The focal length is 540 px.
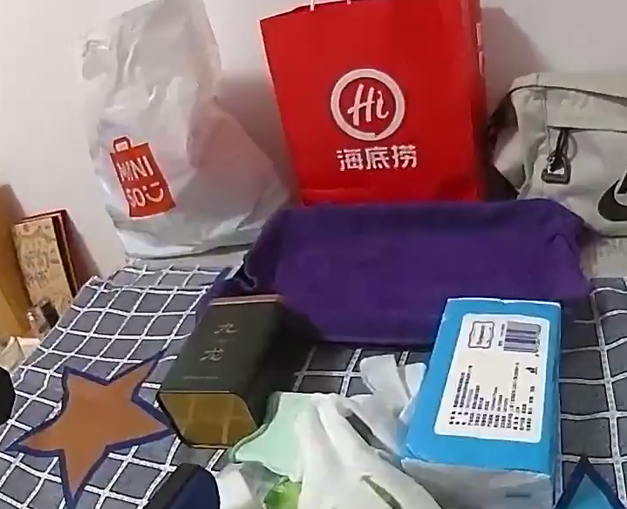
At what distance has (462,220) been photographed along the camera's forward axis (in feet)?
1.93

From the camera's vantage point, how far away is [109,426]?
0.46 meters

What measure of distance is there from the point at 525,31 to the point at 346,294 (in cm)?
39.1

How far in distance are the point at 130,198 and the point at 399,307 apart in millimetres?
379

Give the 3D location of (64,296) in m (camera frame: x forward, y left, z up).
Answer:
(1.008, 0.511, -0.070)

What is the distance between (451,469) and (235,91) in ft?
2.05

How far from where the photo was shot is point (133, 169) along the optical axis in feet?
2.05

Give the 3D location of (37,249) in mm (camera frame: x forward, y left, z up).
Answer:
(998, 570, 25)

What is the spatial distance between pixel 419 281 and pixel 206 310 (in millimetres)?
212

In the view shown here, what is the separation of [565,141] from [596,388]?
28.9cm

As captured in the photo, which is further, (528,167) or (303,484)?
(528,167)

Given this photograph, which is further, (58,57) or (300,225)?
(58,57)

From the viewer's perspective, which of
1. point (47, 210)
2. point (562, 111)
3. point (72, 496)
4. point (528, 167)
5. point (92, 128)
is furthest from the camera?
point (47, 210)

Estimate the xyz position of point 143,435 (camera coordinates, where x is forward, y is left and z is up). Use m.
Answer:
(0.437, 0.156, -0.151)

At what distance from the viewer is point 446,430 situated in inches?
11.71

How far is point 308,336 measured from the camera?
474mm

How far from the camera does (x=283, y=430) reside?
36.3cm

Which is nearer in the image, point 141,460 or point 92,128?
point 141,460

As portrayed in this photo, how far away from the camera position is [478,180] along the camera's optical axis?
0.59 metres

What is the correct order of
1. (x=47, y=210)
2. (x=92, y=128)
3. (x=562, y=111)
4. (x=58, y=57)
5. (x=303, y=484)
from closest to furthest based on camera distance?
(x=303, y=484) < (x=562, y=111) < (x=92, y=128) < (x=58, y=57) < (x=47, y=210)

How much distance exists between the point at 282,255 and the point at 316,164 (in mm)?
120

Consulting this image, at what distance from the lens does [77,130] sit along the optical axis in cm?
88.2

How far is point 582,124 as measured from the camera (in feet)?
1.66
